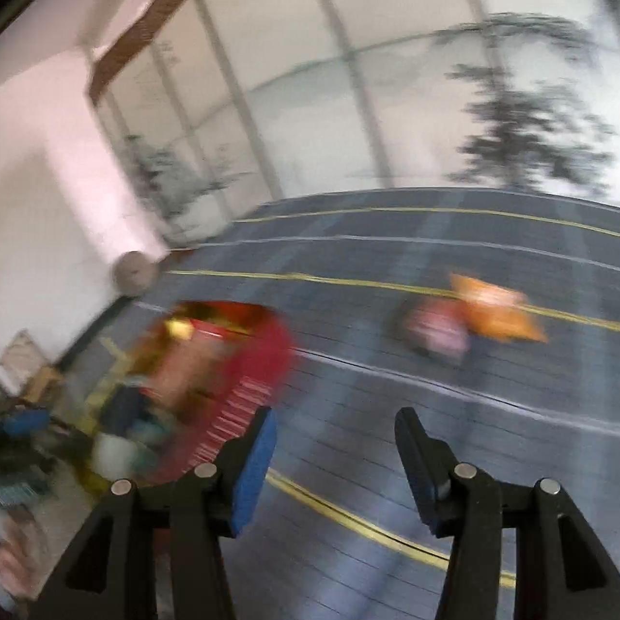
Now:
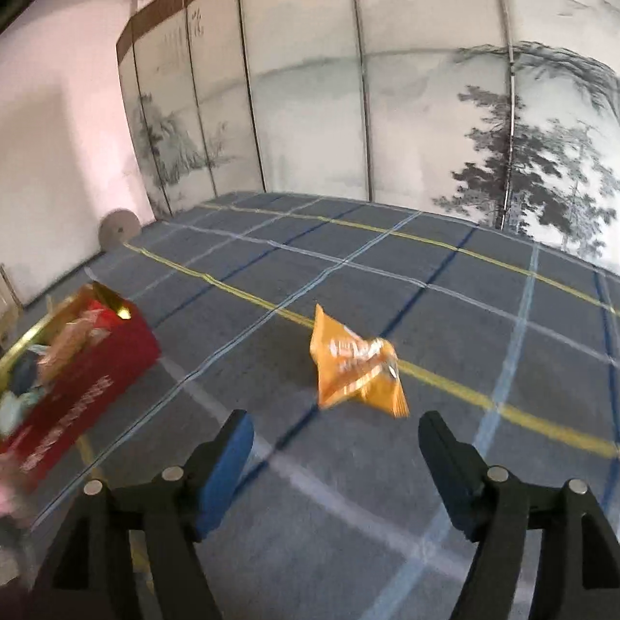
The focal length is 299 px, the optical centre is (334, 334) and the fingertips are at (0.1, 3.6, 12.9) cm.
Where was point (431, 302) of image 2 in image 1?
[506, 258]
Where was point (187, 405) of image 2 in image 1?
[365, 382]
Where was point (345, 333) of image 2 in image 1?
[484, 286]
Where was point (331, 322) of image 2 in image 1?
[469, 281]
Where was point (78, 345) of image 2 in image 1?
[200, 361]
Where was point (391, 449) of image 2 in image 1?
[549, 365]
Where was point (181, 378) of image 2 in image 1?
[342, 362]
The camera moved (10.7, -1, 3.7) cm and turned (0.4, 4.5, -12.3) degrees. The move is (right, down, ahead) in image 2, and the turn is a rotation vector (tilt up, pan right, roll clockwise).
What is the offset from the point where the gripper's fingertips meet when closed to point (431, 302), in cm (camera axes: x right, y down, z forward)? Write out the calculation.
Same point in image 1: (506, 258)
Lens distortion: too large to triangulate
Depth by eye: about 26.9 cm
Right of the camera: about 9.1 cm
Down from the camera: about -2.9 cm
Offset = (right, down, depth) - fingertips = (9.1, -2.9, 26.9) - (0.1, 3.6, 12.9) = (9.0, -6.5, 14.0) cm
Between the fingers? no
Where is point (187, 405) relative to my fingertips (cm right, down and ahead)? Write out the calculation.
Same point in image 1: (365, 382)
Lens distortion: too large to triangulate
Depth by eye: about 19.7 cm
Right of the camera: about -10.8 cm
Down from the camera: about 5.2 cm
Offset = (right, down, depth) - fingertips = (-10.8, 5.2, 19.7) - (0.1, 3.6, 12.9) = (-10.9, 1.6, 6.8) cm
Between the fingers? no
